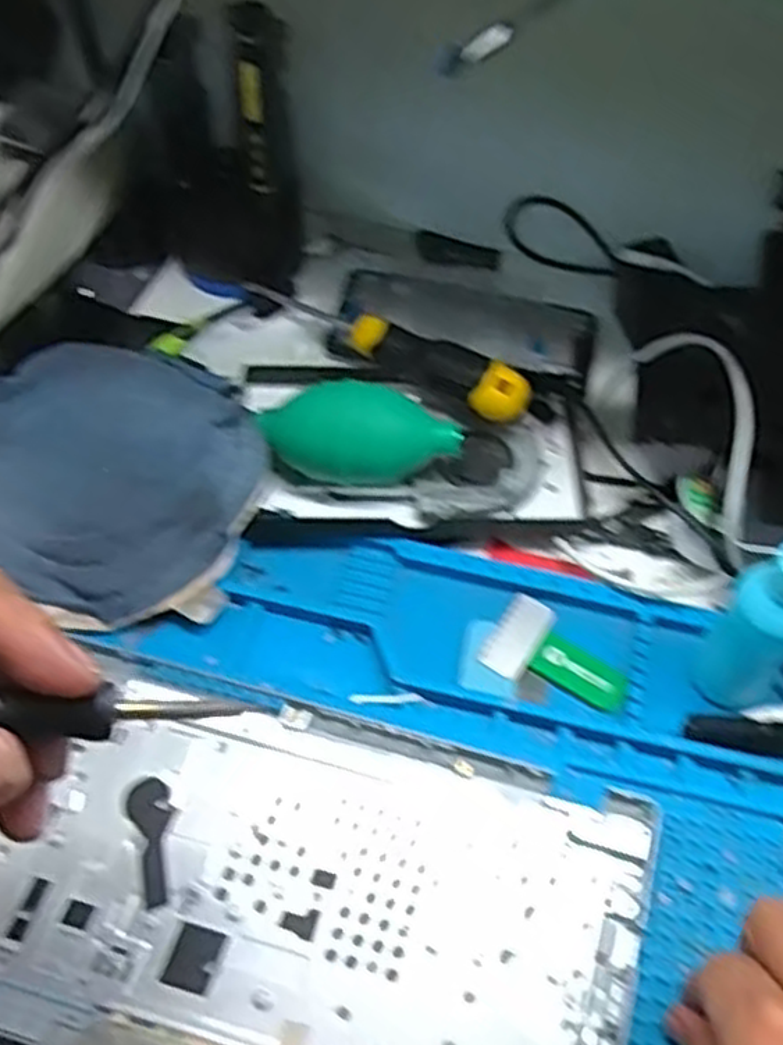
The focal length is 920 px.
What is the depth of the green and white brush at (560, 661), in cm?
43.3
